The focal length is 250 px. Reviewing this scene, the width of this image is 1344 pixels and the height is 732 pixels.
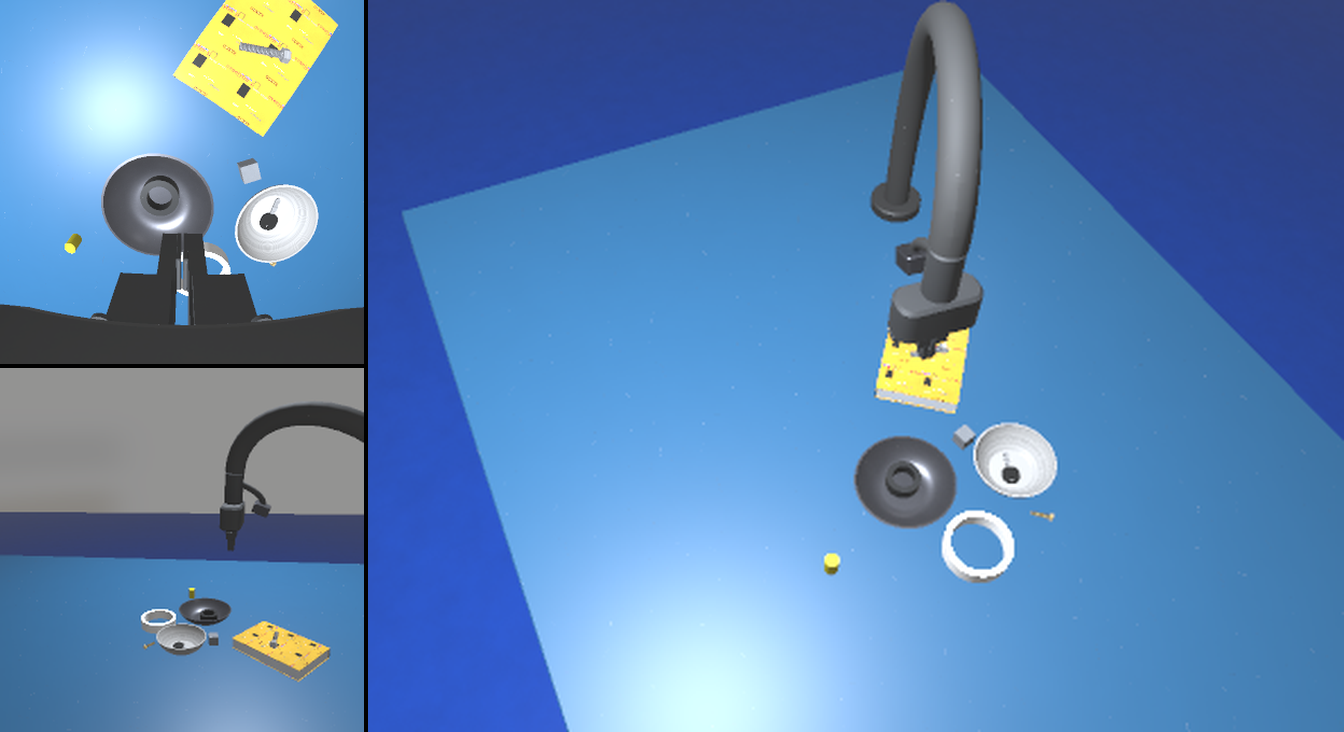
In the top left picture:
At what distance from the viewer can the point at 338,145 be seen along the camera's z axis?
0.302 meters

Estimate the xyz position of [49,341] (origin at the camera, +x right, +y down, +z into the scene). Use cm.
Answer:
(-2.3, 2.7, 3.3)

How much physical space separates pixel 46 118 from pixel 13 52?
0.386 ft

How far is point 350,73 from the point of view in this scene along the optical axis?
0.266 metres

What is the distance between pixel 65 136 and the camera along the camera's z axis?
0.307 m

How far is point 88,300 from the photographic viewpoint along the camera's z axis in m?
0.411

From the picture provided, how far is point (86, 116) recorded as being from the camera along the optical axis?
0.975 ft

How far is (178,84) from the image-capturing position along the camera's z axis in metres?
0.283

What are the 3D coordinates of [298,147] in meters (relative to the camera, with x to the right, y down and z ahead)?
(0.155, -0.045, 0.305)

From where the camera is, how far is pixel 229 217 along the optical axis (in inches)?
13.45

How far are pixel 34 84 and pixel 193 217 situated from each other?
0.286m

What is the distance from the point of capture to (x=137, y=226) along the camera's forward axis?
339 mm

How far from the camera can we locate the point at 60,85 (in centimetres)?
28.3

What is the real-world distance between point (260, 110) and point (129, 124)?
0.516ft

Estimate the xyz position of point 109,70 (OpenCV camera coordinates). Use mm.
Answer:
(-89, -137, 277)
